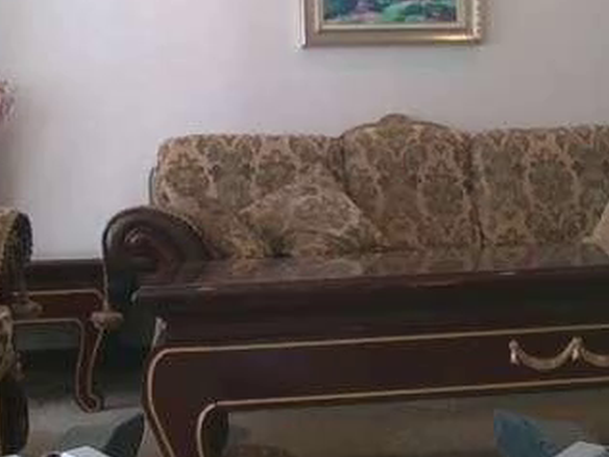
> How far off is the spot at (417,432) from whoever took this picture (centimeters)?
Approximately 205.7cm.
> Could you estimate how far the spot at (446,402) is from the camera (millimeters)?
Approximately 2352mm.
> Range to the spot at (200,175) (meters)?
Approximately 2.932m.
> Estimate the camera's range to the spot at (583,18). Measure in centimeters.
Approximately 341.0cm.
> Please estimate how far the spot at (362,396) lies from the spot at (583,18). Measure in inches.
Approximately 107.4in.
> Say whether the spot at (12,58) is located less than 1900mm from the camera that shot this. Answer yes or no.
No.
